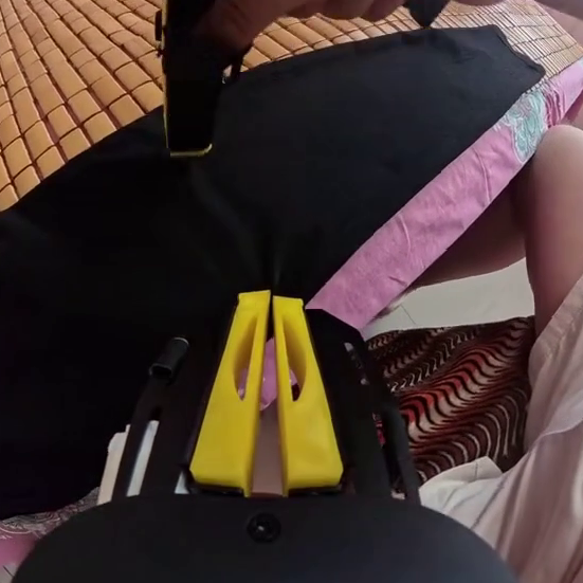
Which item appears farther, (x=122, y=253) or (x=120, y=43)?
(x=120, y=43)

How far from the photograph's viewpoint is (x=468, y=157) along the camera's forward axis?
242 millimetres

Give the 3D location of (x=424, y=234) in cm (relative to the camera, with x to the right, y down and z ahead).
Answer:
(11.1, -4.7, 23.3)

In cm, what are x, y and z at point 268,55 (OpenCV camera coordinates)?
(-1.8, -21.6, 22.3)

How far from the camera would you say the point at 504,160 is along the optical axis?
0.27 m

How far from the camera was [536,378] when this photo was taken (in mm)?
200

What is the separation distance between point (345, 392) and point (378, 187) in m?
0.17

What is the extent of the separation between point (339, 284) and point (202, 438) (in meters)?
0.15

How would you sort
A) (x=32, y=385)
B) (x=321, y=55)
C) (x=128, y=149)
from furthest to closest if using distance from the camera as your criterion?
(x=321, y=55), (x=128, y=149), (x=32, y=385)

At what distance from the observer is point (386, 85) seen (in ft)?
0.73

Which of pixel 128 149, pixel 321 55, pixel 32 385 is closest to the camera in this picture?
pixel 32 385

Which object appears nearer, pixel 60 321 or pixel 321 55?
pixel 60 321

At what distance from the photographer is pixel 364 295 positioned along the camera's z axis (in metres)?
0.22

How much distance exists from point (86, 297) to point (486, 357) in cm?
38.8

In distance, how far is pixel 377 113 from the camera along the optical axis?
217 millimetres

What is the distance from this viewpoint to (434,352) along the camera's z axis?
40.7 centimetres

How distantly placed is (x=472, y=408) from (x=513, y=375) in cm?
5.8

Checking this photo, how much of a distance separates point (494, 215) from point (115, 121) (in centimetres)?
49.6

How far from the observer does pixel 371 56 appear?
0.22 m

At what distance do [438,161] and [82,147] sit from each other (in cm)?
29.2

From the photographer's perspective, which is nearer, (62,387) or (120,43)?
(62,387)

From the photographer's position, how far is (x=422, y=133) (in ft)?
0.74

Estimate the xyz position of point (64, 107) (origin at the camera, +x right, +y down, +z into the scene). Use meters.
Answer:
(-0.195, -0.161, 0.181)
